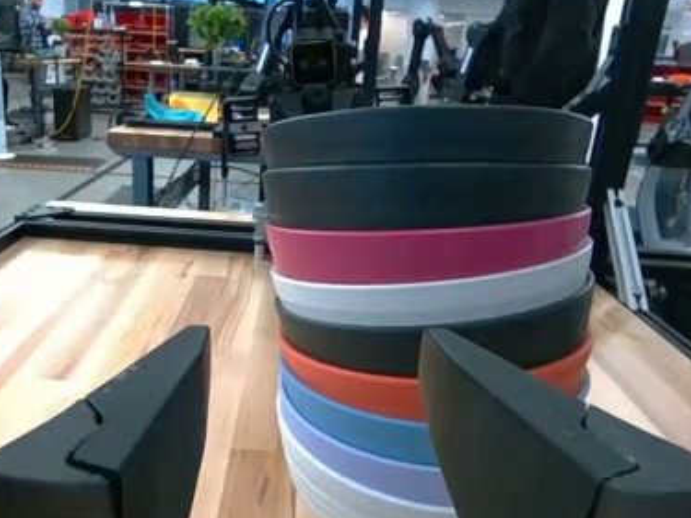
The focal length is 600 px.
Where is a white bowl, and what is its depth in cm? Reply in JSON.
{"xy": [437, 303], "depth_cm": 21.7}
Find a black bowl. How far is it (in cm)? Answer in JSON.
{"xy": [408, 135], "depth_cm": 21.5}
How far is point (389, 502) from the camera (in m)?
0.232
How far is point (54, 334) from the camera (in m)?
0.531
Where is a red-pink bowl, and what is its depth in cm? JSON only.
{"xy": [441, 255], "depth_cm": 21.5}
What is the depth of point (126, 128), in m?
1.878
